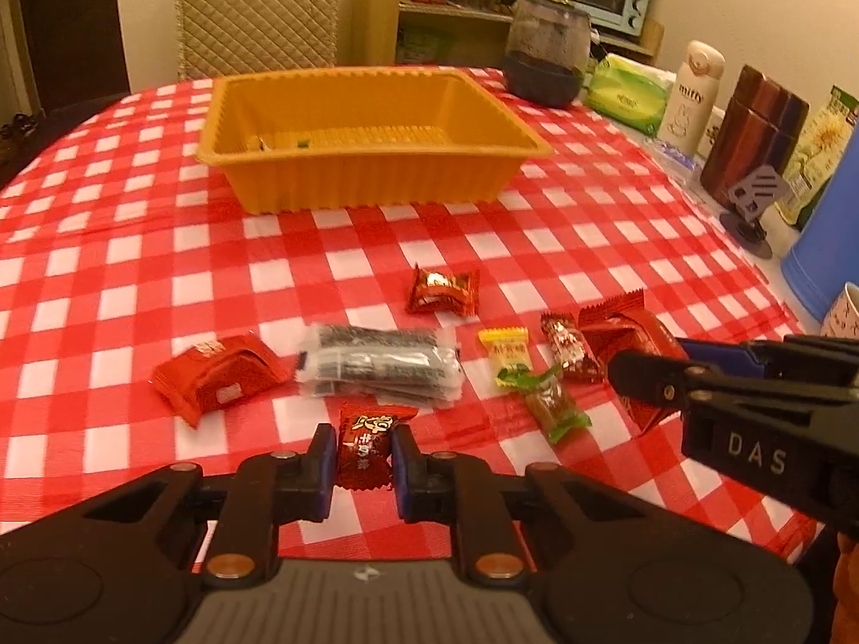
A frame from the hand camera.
With y pointing up, when moving the mouse from the red packet at x=211, y=373 to the green tissue pack, is the vertical offset negative or positive?
Answer:
positive
Would a right-to-left scan of this photo reach the red packet at x=211, y=373 before the green tissue pack?
Answer:
no
If the camera were focused on the green tissue pack, would switching to the red packet at x=211, y=373 mean focusing nearer?
Answer:
yes
If the green tissue pack slid into the red packet at x=211, y=373, which way would the red packet at x=211, y=373 get knocked from the camera's view, left or right?
Answer:
left
Rejecting the object shown lower in the frame, which of the green tissue pack or the red packet at x=211, y=373 would be chosen?
Answer:
the green tissue pack
